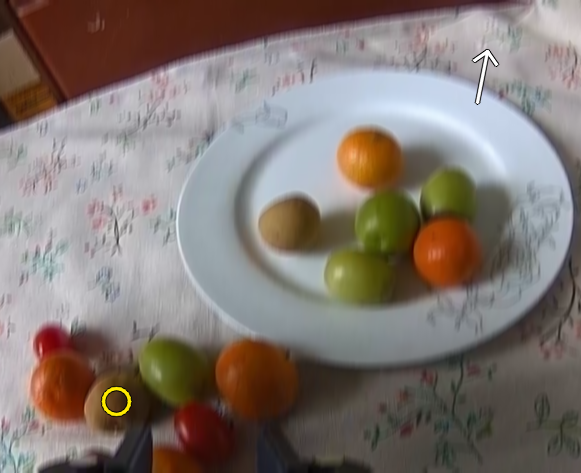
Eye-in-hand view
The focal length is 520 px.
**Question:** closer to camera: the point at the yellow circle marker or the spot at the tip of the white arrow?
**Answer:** The point at the yellow circle marker.

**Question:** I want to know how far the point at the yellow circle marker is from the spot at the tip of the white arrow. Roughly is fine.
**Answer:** 33 centimeters.

